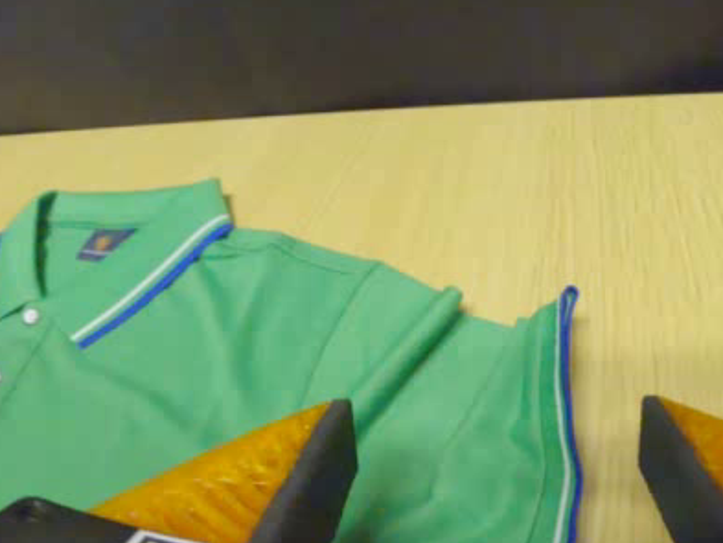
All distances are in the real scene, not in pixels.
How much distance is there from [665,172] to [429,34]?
167mm

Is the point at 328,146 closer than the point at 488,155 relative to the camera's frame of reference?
No

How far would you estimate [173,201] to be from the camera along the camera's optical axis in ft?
1.058

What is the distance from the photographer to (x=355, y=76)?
35.5 cm

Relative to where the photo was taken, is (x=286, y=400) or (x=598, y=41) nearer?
(x=286, y=400)

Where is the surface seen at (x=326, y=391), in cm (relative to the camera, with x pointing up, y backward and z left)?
(-4.9, -21.1, 1.4)

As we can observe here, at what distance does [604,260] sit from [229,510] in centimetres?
16.7

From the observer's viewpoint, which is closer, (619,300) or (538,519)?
(538,519)

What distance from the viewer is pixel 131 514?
10.0cm

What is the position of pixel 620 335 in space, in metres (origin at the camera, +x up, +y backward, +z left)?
(-0.027, -0.182, -0.084)

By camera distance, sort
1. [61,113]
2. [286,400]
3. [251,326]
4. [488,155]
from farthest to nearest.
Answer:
1. [61,113]
2. [488,155]
3. [251,326]
4. [286,400]

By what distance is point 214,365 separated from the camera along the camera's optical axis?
23.9 centimetres

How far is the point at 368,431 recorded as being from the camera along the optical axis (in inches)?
7.58

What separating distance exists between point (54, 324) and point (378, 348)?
0.576 ft

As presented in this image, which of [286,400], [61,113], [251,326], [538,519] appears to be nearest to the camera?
[538,519]

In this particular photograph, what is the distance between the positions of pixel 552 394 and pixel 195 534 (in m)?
0.117

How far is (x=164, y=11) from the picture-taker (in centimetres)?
35.1

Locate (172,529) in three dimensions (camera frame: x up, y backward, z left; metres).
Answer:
(-0.055, -0.096, 0.037)

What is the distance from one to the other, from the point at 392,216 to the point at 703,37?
21.0 cm

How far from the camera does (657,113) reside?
0.878 feet

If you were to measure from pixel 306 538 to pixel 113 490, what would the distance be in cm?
10.5

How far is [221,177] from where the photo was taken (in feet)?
1.117

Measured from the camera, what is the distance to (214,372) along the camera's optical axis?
0.775 feet
